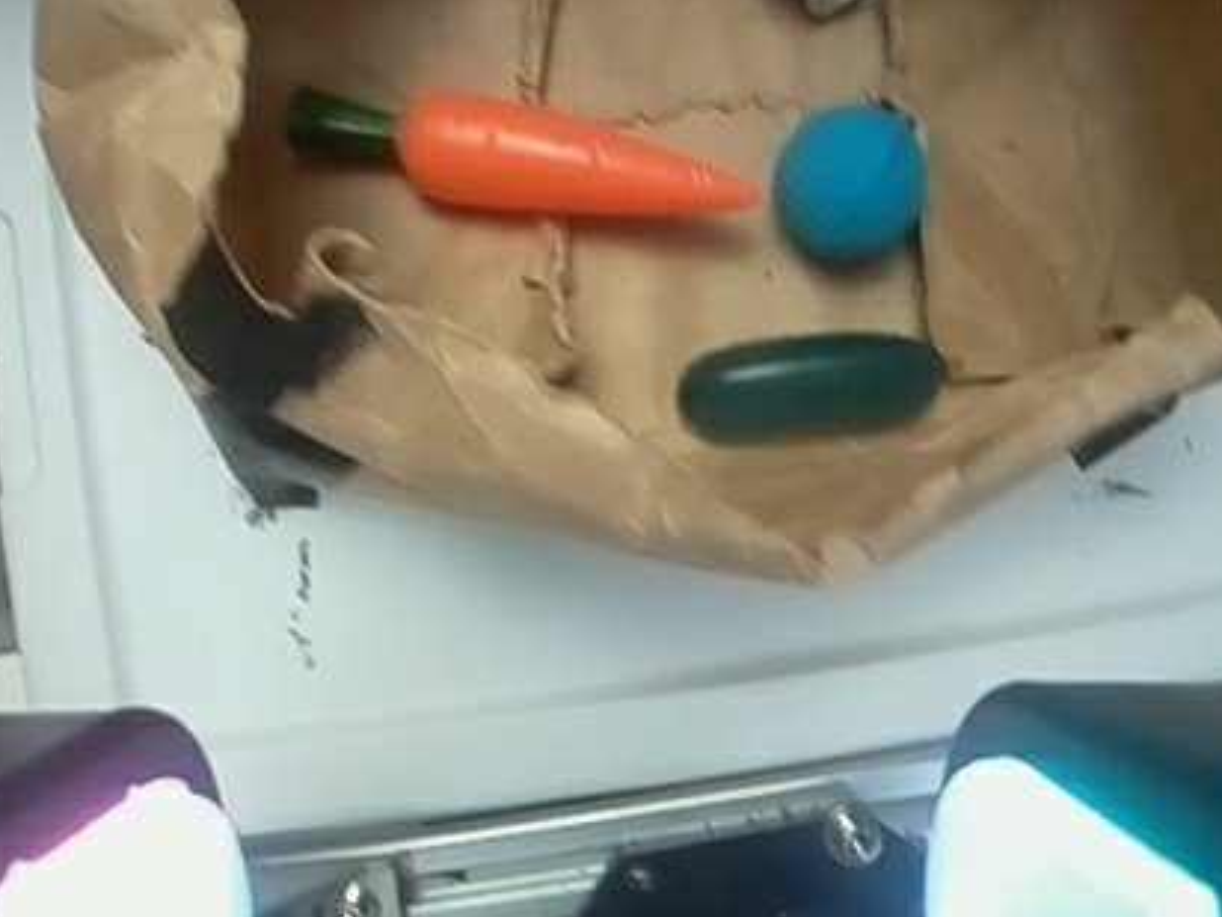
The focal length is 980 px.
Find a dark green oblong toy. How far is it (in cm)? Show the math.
Pixel: (811, 381)
Edge pixels: (677, 397), (943, 373)
Apparent size = sqrt((943 - 677)^2 + (397 - 373)^2) = 267 px
True size ≈ 7.0 cm
Distance from the camera = focal length * true size / apparent size = 980 * 7.0 / 267 = 25.7 cm
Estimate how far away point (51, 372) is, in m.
0.284
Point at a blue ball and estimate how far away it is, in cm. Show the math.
Pixel: (849, 173)
Edge pixels: (775, 185), (926, 185)
Apparent size = 926 - 775 = 151 px
True size ≈ 3.8 cm
Distance from the camera = focal length * true size / apparent size = 980 * 3.8 / 151 = 24.7 cm
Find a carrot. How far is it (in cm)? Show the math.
Pixel: (487, 152)
Edge pixels: (289, 132), (740, 178)
Apparent size = sqrt((740 - 289)^2 + (178 - 132)^2) = 453 px
True size ≈ 12.5 cm
Distance from the camera = focal length * true size / apparent size = 980 * 12.5 / 453 = 27.0 cm
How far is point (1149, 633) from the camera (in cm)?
27.1
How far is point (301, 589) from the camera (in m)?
0.279
